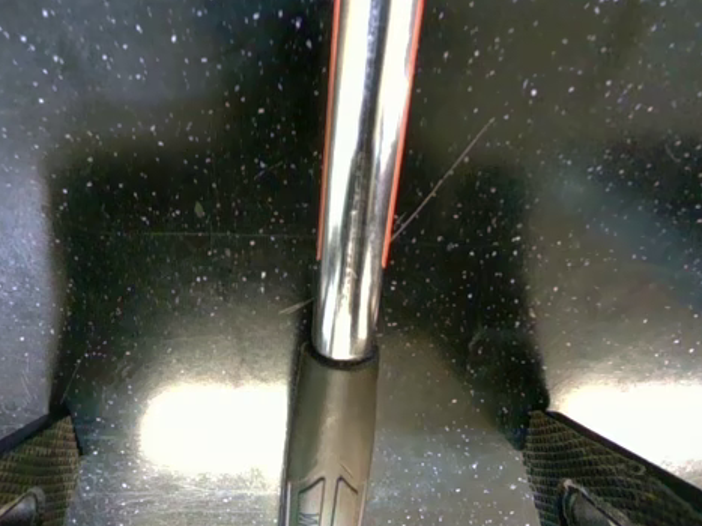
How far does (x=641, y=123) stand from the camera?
7.8cm

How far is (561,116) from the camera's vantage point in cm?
7.7

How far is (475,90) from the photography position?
2.90 inches

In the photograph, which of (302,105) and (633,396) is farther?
(633,396)

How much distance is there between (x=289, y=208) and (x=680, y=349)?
0.08m

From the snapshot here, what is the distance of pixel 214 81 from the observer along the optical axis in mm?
68

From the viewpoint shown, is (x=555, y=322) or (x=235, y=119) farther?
(x=555, y=322)

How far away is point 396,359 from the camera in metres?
0.09

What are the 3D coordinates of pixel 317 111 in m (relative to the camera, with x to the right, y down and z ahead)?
(-0.005, -0.022, 0.073)

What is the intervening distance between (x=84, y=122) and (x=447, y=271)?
2.43 inches

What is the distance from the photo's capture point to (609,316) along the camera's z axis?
0.306 ft

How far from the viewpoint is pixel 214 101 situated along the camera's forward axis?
2.75 inches

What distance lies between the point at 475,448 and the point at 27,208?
96 millimetres

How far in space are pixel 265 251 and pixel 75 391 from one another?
48mm

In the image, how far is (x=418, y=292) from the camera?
8.7 centimetres

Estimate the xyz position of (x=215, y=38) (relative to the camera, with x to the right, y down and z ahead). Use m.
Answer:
(-0.019, -0.031, 0.066)

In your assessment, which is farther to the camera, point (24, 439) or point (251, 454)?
point (251, 454)

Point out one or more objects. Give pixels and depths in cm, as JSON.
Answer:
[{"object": "dark grey handle", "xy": [326, 448], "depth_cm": 8.6}, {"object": "chrome shaft", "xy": [357, 163], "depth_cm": 7.1}]
